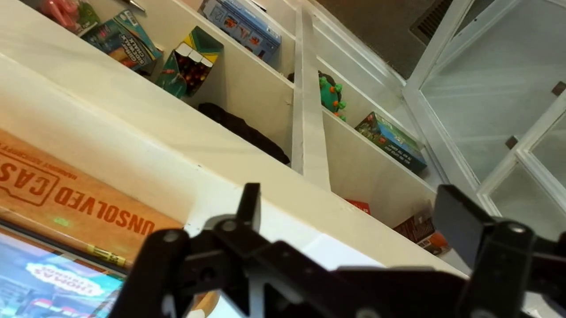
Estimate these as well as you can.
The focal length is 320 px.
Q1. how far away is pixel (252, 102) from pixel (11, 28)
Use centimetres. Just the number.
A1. 45.3

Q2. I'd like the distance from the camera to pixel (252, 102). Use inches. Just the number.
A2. 26.0

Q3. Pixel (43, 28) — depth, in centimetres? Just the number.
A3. 24.5

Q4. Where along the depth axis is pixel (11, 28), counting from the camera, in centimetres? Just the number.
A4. 22.4

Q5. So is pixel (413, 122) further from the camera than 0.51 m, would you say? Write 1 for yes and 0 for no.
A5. 1

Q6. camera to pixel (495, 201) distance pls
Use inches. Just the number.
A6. 28.7

